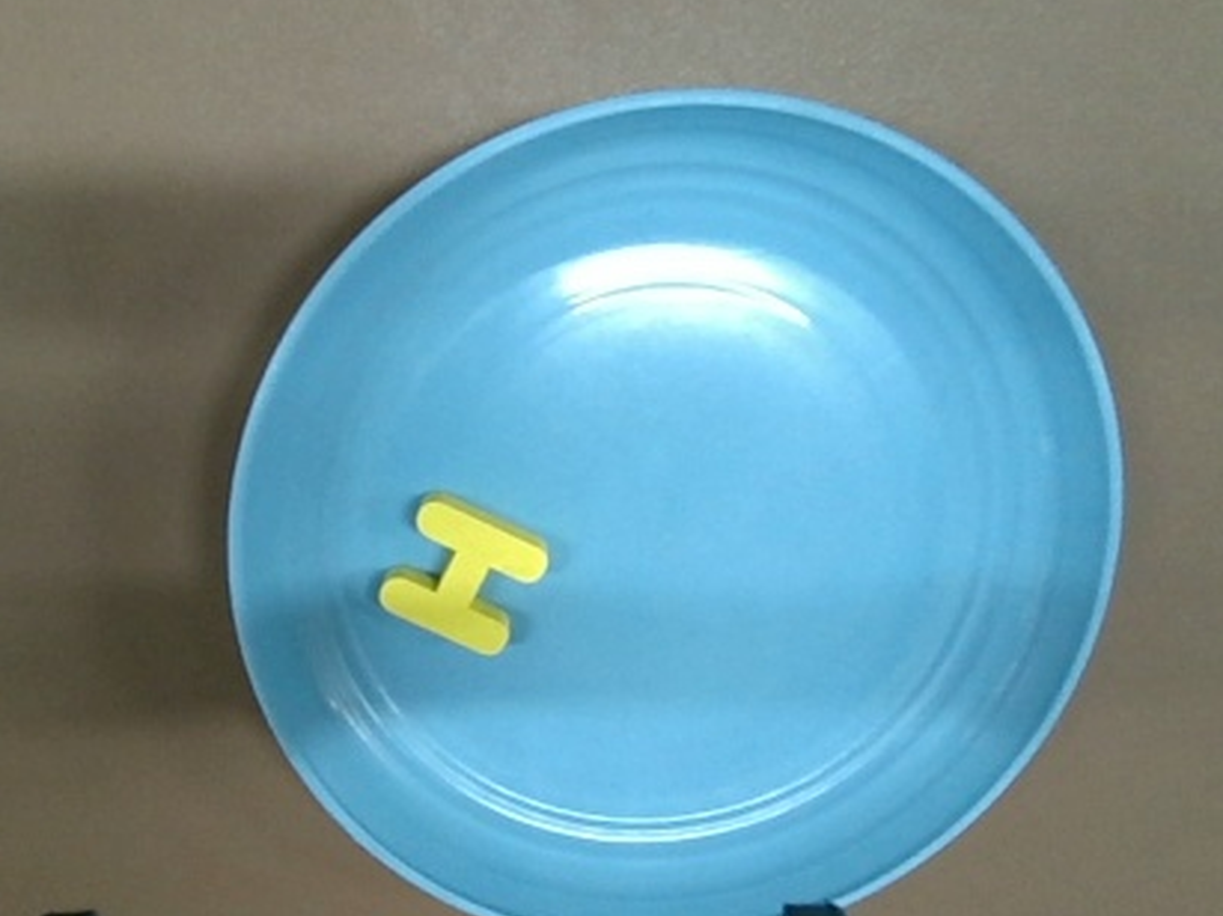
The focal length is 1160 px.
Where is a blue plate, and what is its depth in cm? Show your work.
Position in the image: (730, 349)
Opposite edges: (230, 520), (1120, 520)
Apparent size = 1120 - 230 = 890 px
Physical size ≈ 19.4 cm
Depth = focal length · physical size / apparent size = 1160 · 19.4 / 890 = 25.3 cm
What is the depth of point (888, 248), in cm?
25.1
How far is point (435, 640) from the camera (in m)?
0.27
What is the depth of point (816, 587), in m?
0.28
